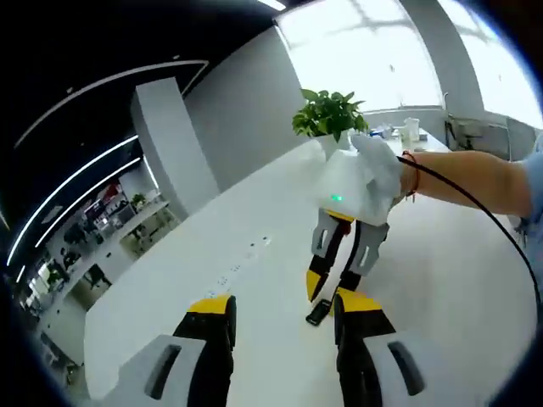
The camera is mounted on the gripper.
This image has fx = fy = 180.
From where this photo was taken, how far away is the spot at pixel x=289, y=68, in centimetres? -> roughly 170.2 centimetres
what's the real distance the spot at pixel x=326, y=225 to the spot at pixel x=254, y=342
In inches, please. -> roughly 7.5 inches
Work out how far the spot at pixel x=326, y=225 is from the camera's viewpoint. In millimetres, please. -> roughly 200 millimetres
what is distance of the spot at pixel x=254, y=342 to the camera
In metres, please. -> roughly 0.204 metres
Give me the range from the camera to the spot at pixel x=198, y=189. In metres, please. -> roughly 2.462 metres
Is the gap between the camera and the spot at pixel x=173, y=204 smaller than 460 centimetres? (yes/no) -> yes
